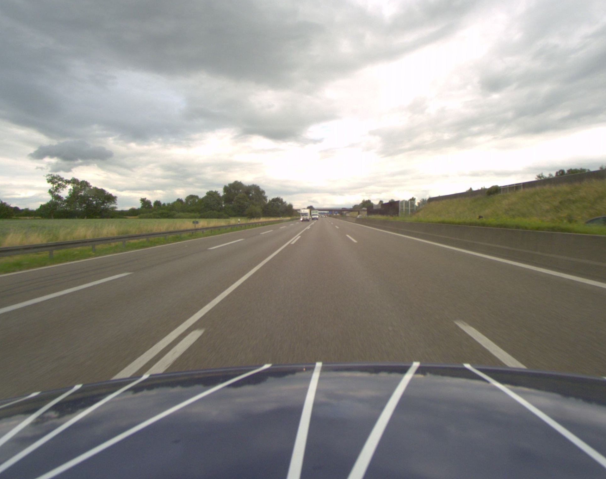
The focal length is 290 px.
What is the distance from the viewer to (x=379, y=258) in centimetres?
1032

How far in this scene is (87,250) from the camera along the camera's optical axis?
15519 mm

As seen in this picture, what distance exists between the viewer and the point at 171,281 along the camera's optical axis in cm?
805

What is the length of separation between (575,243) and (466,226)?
19.6 feet

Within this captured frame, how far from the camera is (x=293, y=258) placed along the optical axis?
448 inches

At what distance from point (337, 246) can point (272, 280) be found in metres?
7.56

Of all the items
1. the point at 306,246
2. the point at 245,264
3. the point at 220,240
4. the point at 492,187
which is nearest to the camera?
the point at 245,264

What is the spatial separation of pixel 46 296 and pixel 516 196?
63454 millimetres

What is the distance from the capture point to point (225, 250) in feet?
48.2

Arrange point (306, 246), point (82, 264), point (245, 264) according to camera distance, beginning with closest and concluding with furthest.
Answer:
point (245, 264) → point (82, 264) → point (306, 246)

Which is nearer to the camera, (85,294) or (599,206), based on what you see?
(85,294)

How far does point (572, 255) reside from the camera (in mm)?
6809

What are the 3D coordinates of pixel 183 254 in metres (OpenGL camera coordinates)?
(-5.31, -0.65, -13.35)

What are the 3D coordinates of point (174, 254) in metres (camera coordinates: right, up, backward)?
(-5.83, -0.65, -13.62)

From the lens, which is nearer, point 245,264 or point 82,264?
point 245,264

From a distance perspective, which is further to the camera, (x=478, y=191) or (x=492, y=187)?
(x=478, y=191)

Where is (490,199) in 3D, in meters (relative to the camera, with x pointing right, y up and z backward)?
(40.13, 8.48, -58.92)

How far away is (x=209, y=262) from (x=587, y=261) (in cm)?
1106

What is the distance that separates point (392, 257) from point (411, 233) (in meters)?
10.2

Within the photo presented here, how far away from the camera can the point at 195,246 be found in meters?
17.2

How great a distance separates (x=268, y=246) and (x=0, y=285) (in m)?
9.87

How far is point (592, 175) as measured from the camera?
3799cm

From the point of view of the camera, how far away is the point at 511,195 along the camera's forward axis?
5266 centimetres
